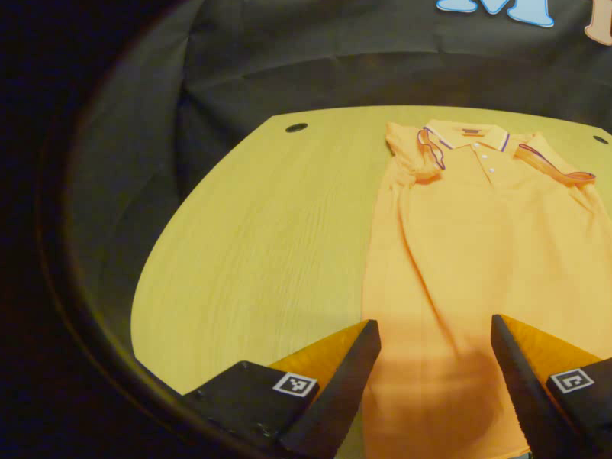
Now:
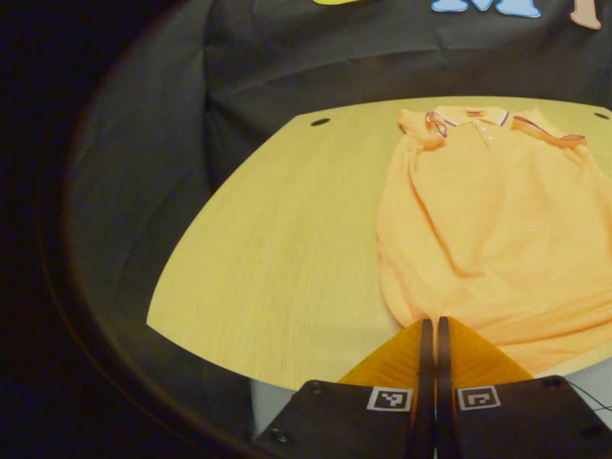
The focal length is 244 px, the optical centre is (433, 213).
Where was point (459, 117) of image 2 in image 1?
[455, 137]
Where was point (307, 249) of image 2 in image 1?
[280, 317]
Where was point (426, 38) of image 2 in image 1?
[425, 39]
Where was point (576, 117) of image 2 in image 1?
[575, 141]
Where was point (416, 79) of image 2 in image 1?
[407, 83]
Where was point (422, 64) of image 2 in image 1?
[415, 68]
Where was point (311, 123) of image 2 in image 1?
[289, 127]
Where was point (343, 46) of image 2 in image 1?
[332, 40]
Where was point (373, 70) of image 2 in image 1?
[361, 70]
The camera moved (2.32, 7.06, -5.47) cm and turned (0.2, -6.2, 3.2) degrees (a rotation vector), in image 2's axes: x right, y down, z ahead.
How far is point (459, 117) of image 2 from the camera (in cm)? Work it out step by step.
Same point in image 1: (455, 137)
Lens distortion: too large to triangulate
Depth ≈ 51.2 cm
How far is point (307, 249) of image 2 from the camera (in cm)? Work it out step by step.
Same point in image 1: (280, 317)
Lens distortion: too large to triangulate
Depth ≈ 23.8 cm
